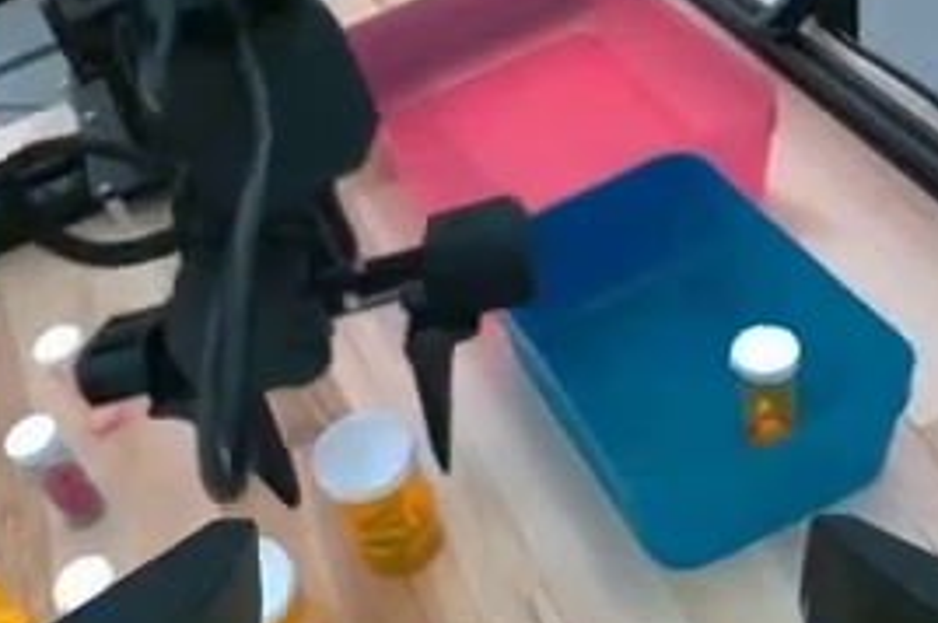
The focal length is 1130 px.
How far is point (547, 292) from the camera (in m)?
0.610
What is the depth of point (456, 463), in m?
0.555
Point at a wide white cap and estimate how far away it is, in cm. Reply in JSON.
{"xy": [365, 449], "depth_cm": 48.6}
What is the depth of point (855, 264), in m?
0.576
